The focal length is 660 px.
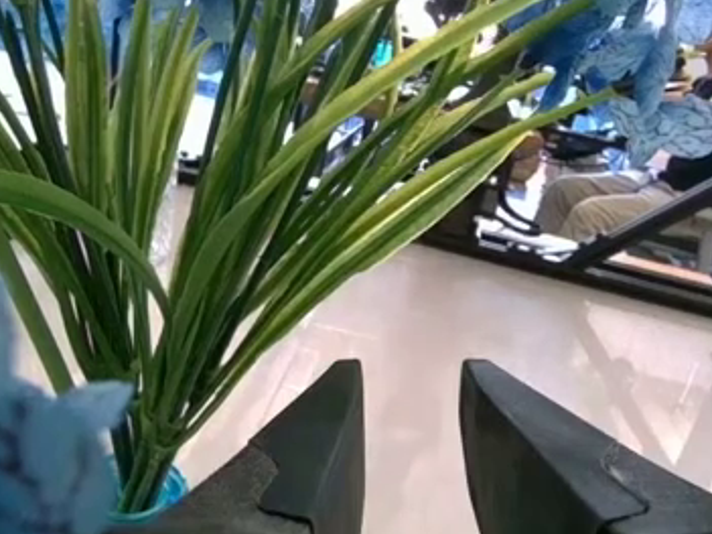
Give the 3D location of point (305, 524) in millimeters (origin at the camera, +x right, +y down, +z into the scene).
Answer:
(-5, 23, 58)

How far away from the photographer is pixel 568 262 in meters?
0.748

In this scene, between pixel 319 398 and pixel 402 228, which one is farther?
pixel 402 228

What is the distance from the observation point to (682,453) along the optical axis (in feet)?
1.519

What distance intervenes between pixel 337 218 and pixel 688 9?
0.078 m

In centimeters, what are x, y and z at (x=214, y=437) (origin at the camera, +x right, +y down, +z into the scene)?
(-8.4, 10.1, 38.5)

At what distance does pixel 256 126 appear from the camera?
0.421ft

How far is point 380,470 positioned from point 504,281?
369 millimetres

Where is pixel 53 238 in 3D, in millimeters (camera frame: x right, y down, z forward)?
(-59, -6, 128)

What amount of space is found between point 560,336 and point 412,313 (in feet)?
0.460

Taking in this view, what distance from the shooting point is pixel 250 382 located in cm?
44.5

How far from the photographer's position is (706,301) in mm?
721

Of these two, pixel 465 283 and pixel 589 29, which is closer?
pixel 589 29

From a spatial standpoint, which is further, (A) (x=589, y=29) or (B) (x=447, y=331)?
(B) (x=447, y=331)

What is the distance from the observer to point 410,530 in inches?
13.65

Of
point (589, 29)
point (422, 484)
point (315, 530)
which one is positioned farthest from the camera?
point (422, 484)

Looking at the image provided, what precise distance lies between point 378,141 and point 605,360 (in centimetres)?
50.3

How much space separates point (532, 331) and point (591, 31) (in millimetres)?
501

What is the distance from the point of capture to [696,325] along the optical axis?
69.6 centimetres

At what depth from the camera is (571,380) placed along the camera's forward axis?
1.743 ft

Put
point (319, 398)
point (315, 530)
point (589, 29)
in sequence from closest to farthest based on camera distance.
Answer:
point (315, 530)
point (319, 398)
point (589, 29)

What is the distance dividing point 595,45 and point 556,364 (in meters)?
0.456

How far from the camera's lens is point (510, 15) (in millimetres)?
123
